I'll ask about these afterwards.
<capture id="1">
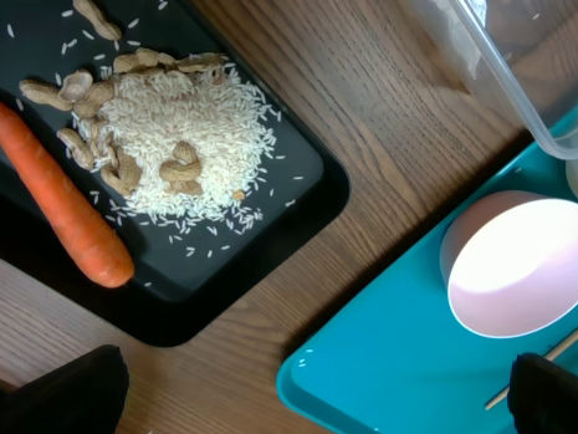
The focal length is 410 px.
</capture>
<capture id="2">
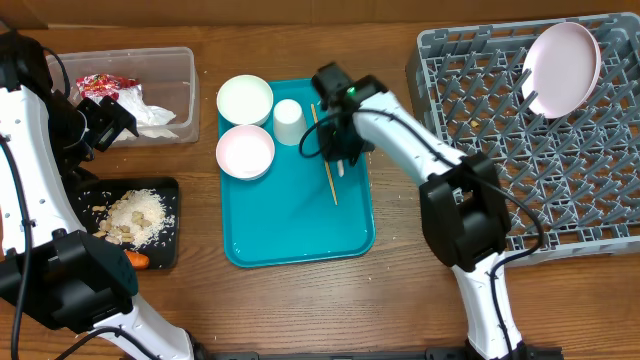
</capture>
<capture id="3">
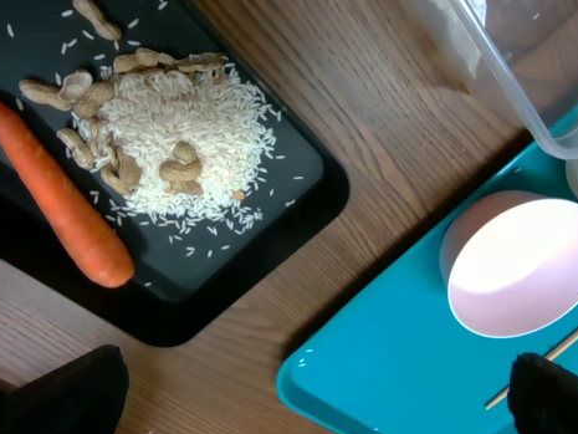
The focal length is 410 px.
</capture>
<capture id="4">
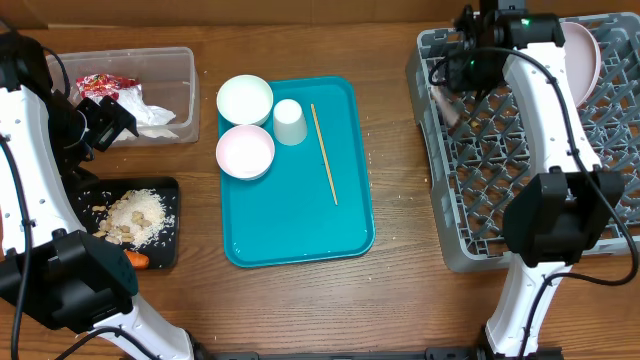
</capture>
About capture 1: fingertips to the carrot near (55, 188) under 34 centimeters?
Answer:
Yes
